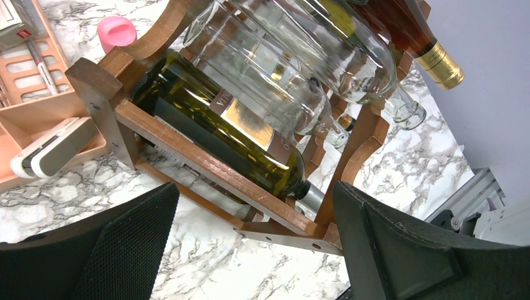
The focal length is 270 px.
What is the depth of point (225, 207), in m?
0.445
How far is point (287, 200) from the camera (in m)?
0.318
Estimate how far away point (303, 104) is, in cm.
34.0
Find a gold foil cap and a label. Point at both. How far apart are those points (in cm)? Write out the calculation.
Gold foil cap: at (442, 68), depth ≈ 31.8 cm
Label: at (227, 106), depth ≈ 27.4 cm
Offset in the image plane ≈ 25.5 cm
Depth offset = 31.8 − 27.4 = 4.4 cm
Total distance = √(offset in the image plane² + depth offset²) = √(25.5² + 4.4²) = 25.9 cm
